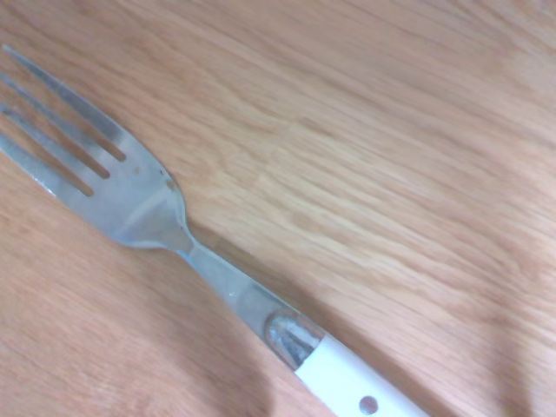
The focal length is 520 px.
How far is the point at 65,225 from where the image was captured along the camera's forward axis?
155 millimetres

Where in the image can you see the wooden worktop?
(391, 174)

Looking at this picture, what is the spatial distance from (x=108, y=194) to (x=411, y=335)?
0.313 feet

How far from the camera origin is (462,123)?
5.69 inches

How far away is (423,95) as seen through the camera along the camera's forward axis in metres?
0.146

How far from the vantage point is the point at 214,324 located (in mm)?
153

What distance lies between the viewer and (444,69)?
14.5cm

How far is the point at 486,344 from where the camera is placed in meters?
0.142

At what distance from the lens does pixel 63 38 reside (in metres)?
0.156

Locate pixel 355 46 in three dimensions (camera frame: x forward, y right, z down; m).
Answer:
(0.148, 0.020, -0.047)

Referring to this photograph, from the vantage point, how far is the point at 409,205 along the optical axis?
146 millimetres

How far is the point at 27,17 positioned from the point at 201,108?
60 millimetres

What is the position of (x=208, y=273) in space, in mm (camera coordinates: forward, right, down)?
(149, -22, 18)

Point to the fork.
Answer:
(174, 235)

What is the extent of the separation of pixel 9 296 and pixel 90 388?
0.119 ft

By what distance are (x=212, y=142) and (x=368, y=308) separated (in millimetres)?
65
